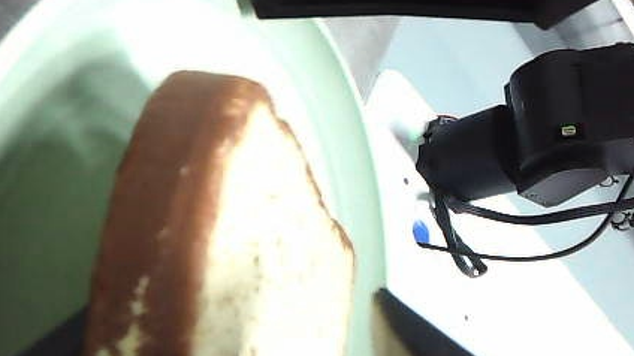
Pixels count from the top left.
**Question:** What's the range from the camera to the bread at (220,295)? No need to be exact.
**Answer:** Approximately 94 mm.

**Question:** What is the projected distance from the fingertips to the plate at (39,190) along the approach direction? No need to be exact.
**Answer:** About 19 mm, forward only.

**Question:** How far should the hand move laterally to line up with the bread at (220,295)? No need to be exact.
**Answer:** 4 mm left to line up with the bread at (220,295).

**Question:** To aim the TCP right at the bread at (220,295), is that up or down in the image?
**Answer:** It has to go up to point at the bread at (220,295).

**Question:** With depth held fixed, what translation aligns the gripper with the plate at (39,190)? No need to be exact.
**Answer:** The offset is 42 mm left and 15 mm up.

